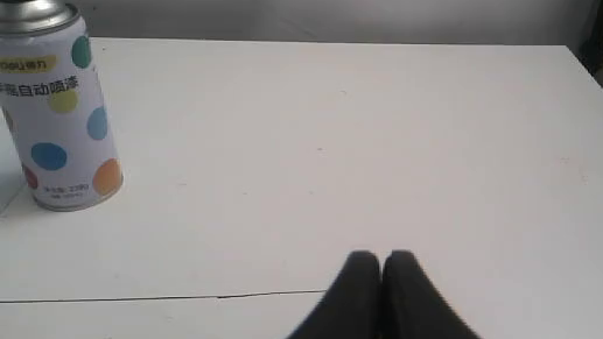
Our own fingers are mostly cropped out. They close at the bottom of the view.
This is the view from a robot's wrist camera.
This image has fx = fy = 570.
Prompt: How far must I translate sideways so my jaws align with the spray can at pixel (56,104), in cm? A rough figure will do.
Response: Left 20 centimetres

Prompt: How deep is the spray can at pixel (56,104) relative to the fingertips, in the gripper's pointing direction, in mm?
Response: 253 millimetres

